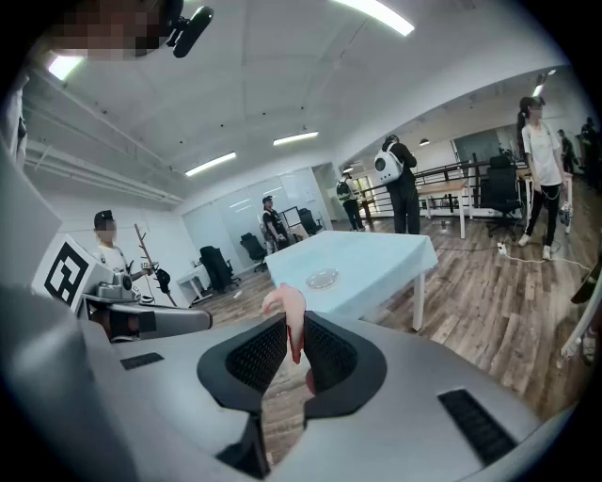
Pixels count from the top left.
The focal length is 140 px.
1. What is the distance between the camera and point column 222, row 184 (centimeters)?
363.6 cm
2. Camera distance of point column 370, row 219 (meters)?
3.965 m
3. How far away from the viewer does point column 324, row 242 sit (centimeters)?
125.9 cm
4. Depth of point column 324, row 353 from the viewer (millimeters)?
77 mm
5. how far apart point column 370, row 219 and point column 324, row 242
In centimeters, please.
335.4 cm
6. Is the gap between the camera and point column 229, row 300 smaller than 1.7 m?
no
